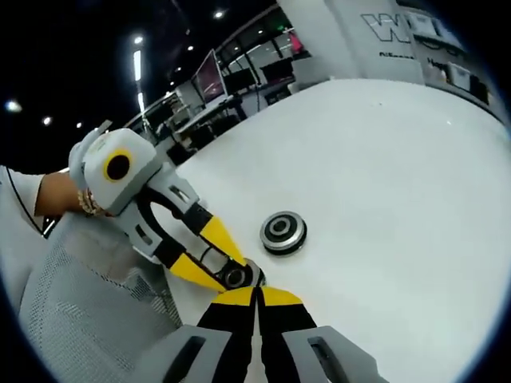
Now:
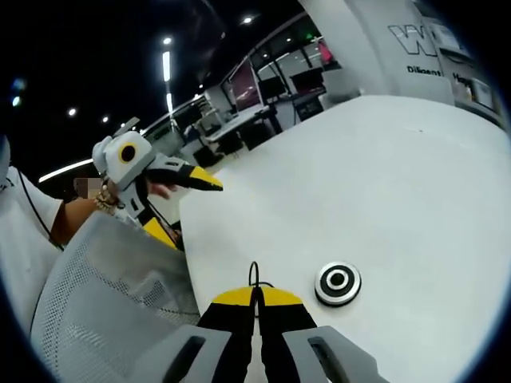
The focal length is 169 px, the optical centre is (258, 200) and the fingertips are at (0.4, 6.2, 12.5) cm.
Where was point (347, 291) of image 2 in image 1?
[290, 236]
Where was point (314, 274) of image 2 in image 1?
[260, 226]
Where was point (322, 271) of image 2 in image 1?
[267, 222]
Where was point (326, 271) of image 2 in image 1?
[270, 221]
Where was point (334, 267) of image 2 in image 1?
[278, 216]
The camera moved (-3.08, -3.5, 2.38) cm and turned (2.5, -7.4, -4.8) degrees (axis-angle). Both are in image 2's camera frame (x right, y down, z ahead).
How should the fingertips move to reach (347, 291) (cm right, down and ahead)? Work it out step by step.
Same point in image 1: (290, 236)
Lens distortion: too large to triangulate
Estimated depth ≈ 10.9 cm
Right of the camera ≈ 7.3 cm
Down from the camera ≈ 7.4 cm
From the fingertips = (right, down, depth) − fingertips = (7.3, 7.4, 10.9) − (0.4, 6.2, 12.5) = (6.9, 1.2, -1.6) cm
Between the fingers? no
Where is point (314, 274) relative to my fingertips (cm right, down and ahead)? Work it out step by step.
Same point in image 1: (260, 226)
Lens distortion: too large to triangulate
Estimated depth ≈ 15.3 cm
Right of the camera ≈ 5.8 cm
Down from the camera ≈ 7.5 cm
From the fingertips = (right, down, depth) − fingertips = (5.8, 7.5, 15.3) − (0.4, 6.2, 12.5) = (5.4, 1.3, 2.8) cm
Between the fingers? no
